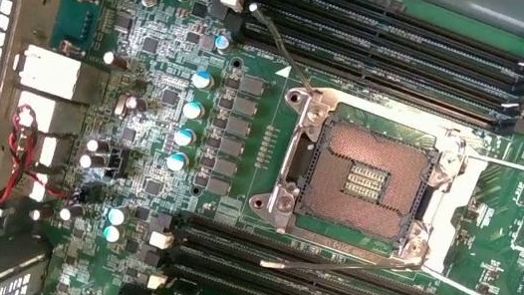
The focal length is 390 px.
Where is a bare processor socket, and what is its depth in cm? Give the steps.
Position in the image: (362, 179)
Edge pixels: (286, 149), (458, 207)
Size in pixels = √((458 - 286)² + (207 - 149)²) = 182 px
Actual size ≈ 8.8 cm
Distance = focal length · actual size / size in pixels = 390 · 8.8 / 182 = 18.9 cm
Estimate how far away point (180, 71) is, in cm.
19.4
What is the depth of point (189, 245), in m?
0.200
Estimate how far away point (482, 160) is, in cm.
18.3
